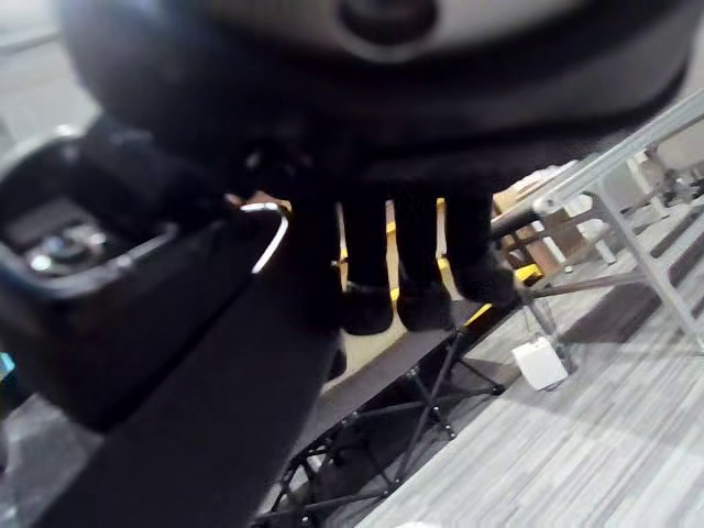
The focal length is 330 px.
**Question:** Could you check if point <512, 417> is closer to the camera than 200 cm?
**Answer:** Yep.

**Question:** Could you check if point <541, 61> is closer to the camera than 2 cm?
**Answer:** Nope.

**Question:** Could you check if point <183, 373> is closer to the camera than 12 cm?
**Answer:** Yep.

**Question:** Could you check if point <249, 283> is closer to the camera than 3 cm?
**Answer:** Nope.

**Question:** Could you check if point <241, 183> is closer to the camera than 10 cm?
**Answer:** Yep.

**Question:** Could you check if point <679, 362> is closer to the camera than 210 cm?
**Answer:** Yep.

